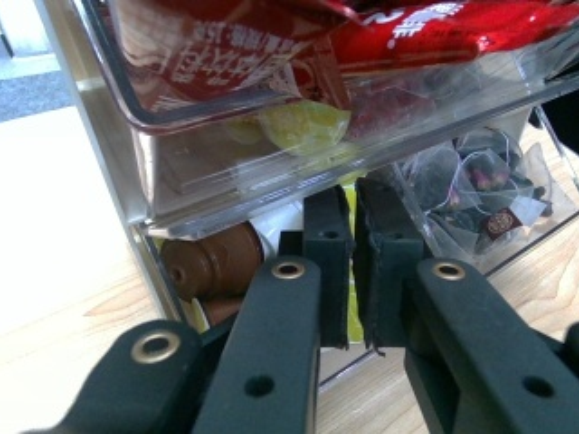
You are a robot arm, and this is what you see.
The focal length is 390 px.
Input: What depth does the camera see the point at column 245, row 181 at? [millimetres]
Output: About 159mm.
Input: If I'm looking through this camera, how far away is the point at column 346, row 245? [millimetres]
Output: Estimated at 85mm.
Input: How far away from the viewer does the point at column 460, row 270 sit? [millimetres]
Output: The camera is 76mm from the point at column 460, row 270.
